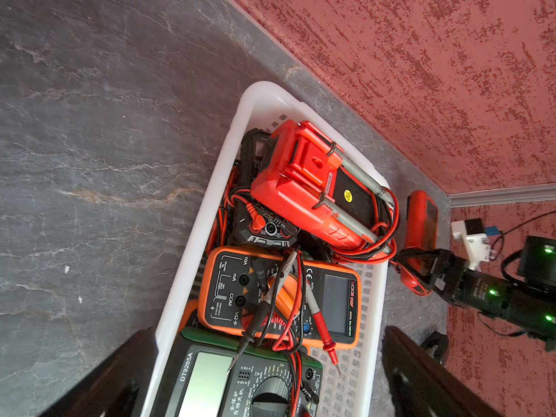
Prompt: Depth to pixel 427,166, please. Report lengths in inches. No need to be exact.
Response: about 27in

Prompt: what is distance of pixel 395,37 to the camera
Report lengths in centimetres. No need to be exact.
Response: about 36cm

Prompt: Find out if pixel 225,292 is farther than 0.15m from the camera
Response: yes

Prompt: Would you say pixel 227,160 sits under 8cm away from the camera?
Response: no

